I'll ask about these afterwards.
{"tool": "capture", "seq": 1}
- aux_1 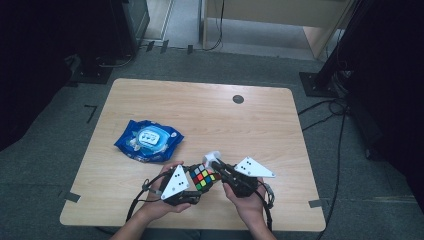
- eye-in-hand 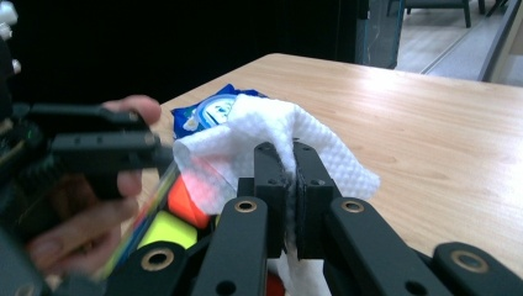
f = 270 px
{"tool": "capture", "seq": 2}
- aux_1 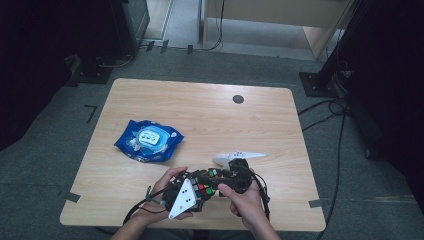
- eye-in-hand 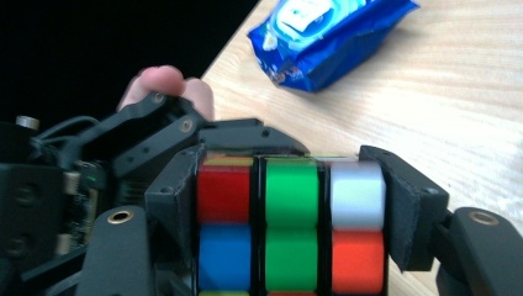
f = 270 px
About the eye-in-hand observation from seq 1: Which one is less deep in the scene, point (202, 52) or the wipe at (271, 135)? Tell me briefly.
The wipe at (271, 135), it seems.
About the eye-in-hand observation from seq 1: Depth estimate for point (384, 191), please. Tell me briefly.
Around 26.6 cm.
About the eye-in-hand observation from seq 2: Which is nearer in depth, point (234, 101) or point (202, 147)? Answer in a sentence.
That's point (202, 147).
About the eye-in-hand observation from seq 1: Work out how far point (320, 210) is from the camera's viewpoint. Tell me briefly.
Roughly 7.4 cm.
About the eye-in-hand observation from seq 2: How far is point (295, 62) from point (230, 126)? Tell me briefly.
14.9 cm
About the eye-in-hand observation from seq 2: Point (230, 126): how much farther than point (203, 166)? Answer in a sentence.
Point (230, 126) is 4.0 cm farther back.
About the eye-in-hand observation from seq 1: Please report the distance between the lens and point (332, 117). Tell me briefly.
Estimated at 39.4 cm.
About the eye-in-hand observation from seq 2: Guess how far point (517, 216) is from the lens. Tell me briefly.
About 14.5 cm.
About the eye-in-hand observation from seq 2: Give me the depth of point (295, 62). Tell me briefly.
24.8 cm or so.
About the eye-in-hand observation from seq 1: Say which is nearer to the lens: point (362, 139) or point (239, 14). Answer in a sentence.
Point (362, 139) is in front.
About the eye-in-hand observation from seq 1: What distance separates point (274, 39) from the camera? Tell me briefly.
Maybe 145.0 cm.
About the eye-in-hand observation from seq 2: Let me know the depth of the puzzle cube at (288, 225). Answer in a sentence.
It's about 8.0 cm away.
